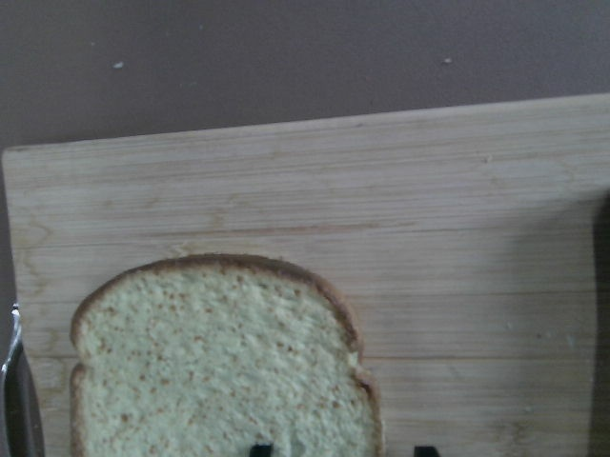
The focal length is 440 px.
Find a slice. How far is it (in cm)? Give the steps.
Location: (220, 362)
Endpoints: (77, 355), (359, 355)
Size in pixels = 359 - 77 = 282 px
True size ≈ 10.1 cm
Distance from the camera = focal length · true size / size in pixels = 440 · 10.1 / 282 = 15.8 cm
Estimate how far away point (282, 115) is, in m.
0.177
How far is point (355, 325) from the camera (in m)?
0.147
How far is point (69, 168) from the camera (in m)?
0.176
